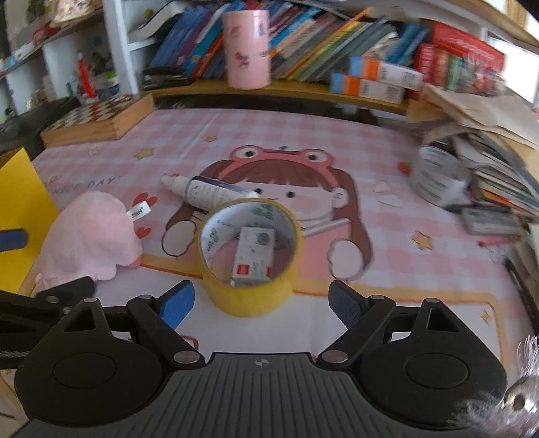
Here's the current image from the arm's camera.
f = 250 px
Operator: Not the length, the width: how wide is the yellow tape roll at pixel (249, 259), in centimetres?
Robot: 6.9
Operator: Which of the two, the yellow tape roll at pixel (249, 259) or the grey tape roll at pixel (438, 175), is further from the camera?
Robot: grey tape roll
